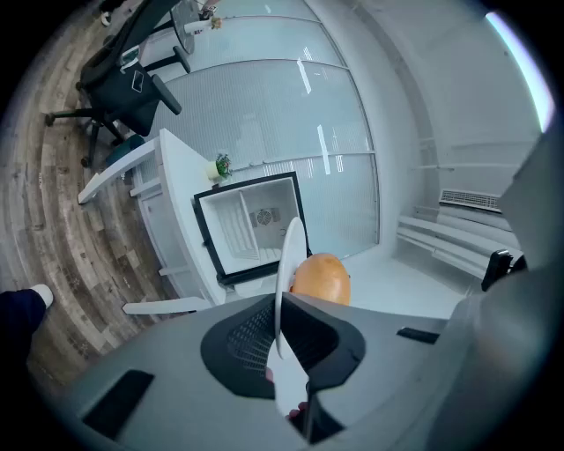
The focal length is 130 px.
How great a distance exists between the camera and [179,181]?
0.42 metres

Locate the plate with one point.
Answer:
(288, 255)

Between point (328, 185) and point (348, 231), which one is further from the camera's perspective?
point (348, 231)

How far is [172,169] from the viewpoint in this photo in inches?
14.75

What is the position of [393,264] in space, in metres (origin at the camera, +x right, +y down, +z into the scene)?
(1.327, 0.467, 1.276)

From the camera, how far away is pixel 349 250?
1302mm

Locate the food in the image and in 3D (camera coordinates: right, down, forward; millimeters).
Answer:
(322,278), at (40, 53, 124)

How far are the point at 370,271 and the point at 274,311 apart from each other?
63.82 inches

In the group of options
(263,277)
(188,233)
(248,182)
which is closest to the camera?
(188,233)

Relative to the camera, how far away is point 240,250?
76.7 centimetres

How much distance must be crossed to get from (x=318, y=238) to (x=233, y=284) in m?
0.86

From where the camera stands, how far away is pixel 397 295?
0.92 metres

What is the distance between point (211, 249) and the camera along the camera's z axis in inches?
21.42

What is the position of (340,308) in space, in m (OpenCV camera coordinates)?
(0.036, 0.051, 0.070)

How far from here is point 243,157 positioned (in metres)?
0.92

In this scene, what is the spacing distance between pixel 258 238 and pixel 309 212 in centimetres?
54.6

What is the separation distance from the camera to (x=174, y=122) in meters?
0.73

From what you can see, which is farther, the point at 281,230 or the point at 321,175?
the point at 321,175

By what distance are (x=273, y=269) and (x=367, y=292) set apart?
1070mm
